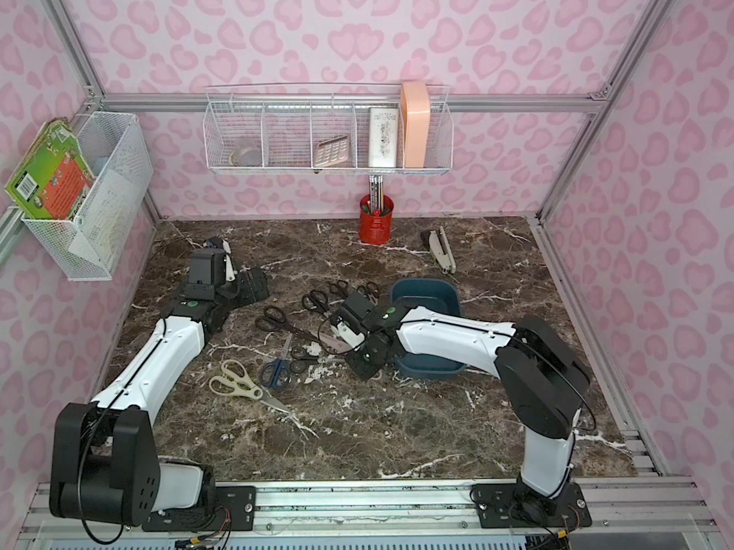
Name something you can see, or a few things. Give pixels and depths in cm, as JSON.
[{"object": "pink box on shelf", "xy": [415, 94], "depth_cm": 84.3}, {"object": "white mesh side basket", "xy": [92, 245], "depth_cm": 74.2}, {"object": "cream handled scissors", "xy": [235, 382], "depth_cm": 90.2}, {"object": "green red booklet", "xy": [52, 180], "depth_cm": 73.2}, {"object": "small calculator", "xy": [336, 151], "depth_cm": 95.2}, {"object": "blue handled scissors", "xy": [276, 375], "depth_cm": 91.1}]
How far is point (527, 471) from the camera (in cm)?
63.2
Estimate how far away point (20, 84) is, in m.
0.746
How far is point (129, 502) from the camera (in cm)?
41.8
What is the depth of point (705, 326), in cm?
75.6
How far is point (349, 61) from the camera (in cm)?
92.3
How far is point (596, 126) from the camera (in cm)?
100.5
